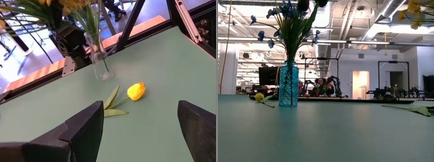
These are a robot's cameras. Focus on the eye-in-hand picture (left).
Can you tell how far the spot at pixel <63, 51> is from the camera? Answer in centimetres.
57.6
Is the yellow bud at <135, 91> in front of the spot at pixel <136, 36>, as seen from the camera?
yes
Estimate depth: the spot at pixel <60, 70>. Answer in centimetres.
66.0
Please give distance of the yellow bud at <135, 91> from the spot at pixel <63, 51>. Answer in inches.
12.1
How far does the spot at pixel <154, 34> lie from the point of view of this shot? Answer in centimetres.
57.4
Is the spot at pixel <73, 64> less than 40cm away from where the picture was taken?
no
